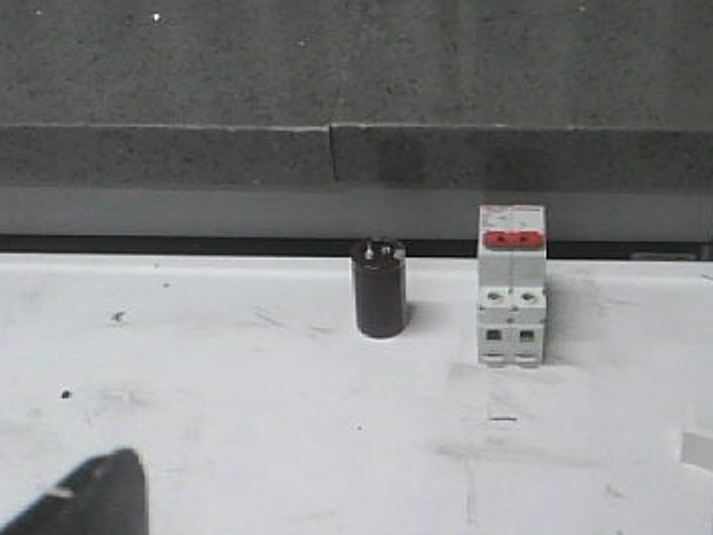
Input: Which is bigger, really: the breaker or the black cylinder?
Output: The breaker.
